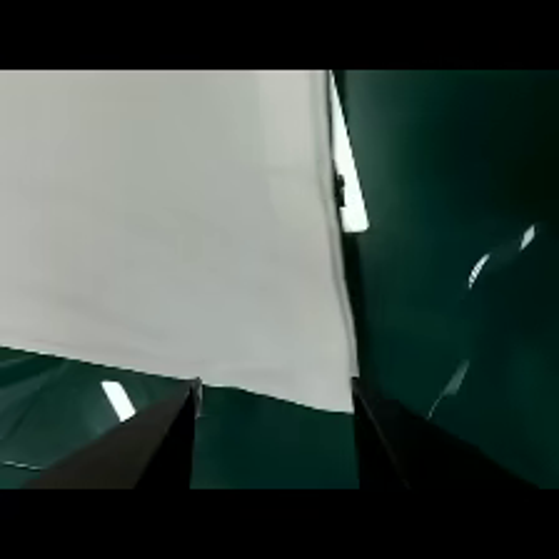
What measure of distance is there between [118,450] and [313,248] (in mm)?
133

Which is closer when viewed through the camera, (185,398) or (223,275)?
(185,398)

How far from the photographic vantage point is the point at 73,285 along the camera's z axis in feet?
0.97

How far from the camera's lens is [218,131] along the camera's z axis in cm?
22.0

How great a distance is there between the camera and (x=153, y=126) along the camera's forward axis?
0.23 m

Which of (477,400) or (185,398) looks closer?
(185,398)

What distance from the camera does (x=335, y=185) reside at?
21.1 cm

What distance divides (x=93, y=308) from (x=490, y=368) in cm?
19.2

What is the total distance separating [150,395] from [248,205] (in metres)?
0.14

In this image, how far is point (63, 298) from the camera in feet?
1.00

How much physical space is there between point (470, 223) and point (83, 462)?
15.2 cm

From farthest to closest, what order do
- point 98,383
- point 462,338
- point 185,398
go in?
point 98,383 > point 462,338 > point 185,398

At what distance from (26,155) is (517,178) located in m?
0.20

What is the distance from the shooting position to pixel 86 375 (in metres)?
0.33

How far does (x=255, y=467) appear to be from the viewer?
1.040 feet

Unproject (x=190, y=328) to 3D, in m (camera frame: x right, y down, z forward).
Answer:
(-0.025, 0.009, 0.279)

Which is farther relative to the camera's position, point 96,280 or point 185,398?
point 96,280

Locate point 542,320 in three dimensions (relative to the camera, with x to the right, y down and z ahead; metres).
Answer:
(0.108, 0.004, 0.207)

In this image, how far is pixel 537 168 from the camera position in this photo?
0.593ft

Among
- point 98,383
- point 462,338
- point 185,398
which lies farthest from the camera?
point 98,383

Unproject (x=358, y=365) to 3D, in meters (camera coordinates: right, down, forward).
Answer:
(0.051, 0.024, 0.251)

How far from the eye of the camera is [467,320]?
219mm

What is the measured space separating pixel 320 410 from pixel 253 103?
144 millimetres
